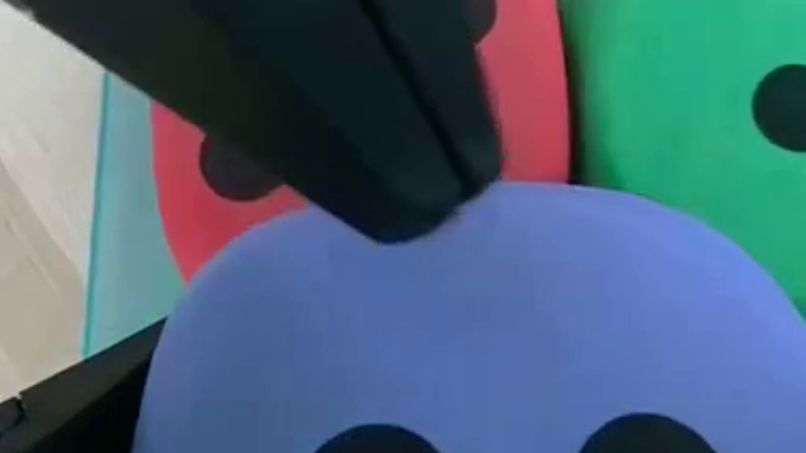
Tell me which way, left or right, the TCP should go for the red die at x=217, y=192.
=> left
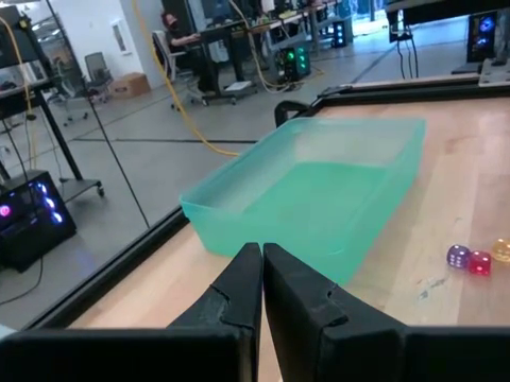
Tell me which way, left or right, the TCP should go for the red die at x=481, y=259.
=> right
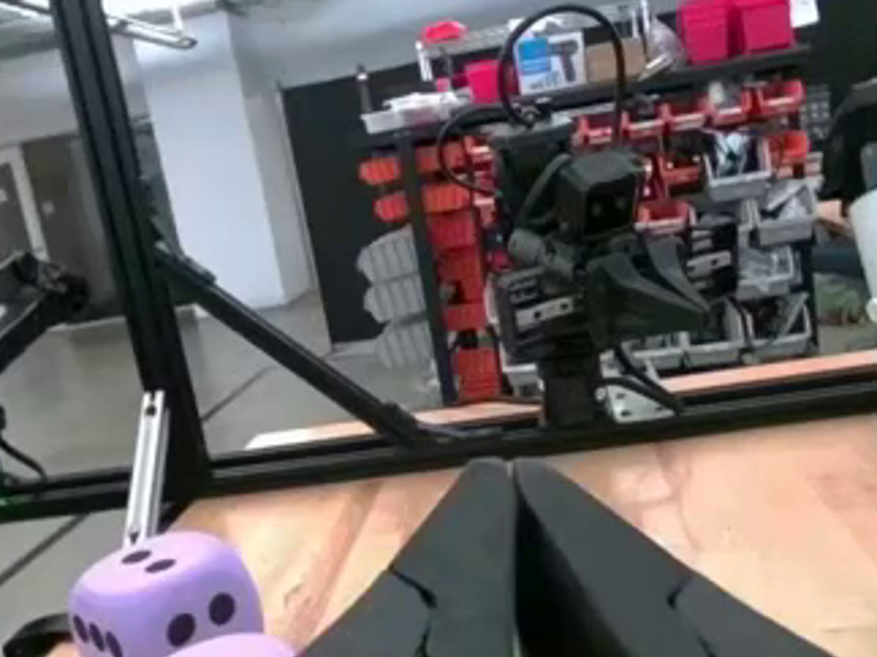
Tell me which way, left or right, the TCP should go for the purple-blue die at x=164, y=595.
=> left
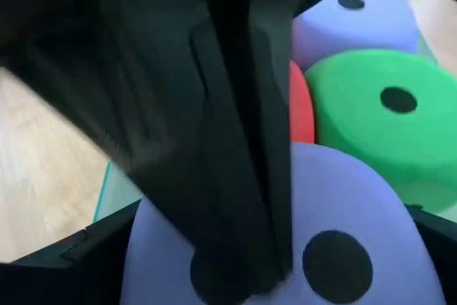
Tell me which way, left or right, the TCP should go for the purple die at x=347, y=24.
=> right
